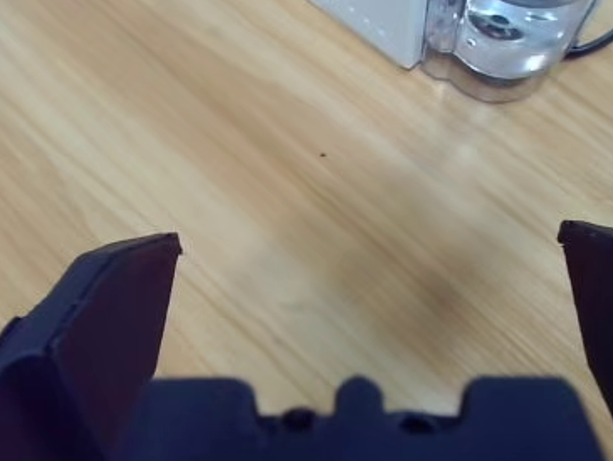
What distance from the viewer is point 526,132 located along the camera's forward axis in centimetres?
28.5

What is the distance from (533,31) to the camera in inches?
9.26

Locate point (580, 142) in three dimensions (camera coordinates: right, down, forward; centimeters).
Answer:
(15.8, -5.1, 27.9)

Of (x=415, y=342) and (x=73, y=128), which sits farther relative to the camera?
(x=73, y=128)

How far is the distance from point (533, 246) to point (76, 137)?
278 millimetres

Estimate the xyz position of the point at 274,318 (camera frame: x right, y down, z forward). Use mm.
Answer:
(-17, 48, 273)

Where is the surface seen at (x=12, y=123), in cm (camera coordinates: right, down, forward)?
(-18.1, -6.6, 33.3)

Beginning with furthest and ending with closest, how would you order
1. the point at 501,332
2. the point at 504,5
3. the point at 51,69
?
1. the point at 51,69
2. the point at 501,332
3. the point at 504,5

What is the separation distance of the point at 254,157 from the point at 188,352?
0.387ft

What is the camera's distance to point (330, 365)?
0.261m

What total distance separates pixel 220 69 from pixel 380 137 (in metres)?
0.110

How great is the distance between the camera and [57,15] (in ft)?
1.162

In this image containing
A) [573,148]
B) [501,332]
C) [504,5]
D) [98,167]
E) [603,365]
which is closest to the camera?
[603,365]

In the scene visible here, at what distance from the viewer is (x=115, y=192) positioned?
30.9 centimetres

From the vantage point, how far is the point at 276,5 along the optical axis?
335mm

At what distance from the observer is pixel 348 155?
0.296 meters

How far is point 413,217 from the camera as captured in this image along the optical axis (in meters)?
0.279

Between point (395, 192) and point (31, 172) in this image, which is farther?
point (31, 172)

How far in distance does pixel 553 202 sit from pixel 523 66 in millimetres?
76

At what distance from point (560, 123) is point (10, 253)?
0.328 m

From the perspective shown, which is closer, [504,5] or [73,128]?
[504,5]

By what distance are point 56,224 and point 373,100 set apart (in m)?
0.201

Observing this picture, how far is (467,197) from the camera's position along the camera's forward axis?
278 millimetres
